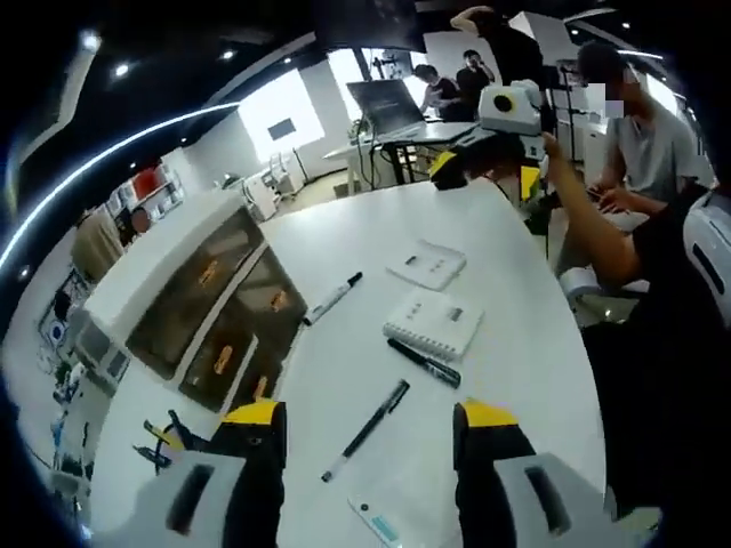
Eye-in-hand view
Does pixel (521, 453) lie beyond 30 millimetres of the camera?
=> Yes.
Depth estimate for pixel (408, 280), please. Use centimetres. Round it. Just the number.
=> 36
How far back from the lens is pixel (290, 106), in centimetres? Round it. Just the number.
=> 344
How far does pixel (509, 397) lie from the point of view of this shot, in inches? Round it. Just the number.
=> 8
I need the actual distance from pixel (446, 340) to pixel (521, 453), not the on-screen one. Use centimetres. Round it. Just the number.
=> 21
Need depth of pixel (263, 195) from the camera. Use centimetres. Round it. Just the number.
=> 351
